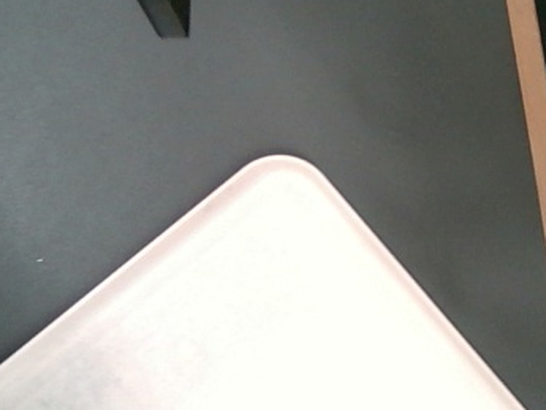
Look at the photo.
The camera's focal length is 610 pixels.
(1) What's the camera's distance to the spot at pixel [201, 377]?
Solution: 376 mm
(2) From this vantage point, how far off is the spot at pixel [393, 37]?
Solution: 414 mm
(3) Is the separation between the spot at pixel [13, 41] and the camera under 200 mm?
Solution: Nope
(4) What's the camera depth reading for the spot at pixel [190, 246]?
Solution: 391 mm
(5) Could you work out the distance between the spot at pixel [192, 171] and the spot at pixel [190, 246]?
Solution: 48 mm
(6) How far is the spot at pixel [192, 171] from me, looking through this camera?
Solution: 401 mm
